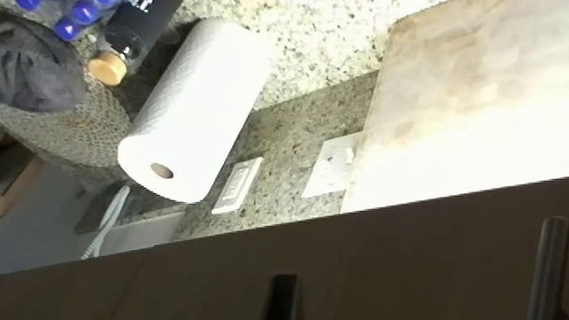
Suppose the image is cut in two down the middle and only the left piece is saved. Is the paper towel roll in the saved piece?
Yes.
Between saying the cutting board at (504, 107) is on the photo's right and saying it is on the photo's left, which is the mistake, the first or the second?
The second.
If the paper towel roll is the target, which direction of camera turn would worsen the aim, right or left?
Right.
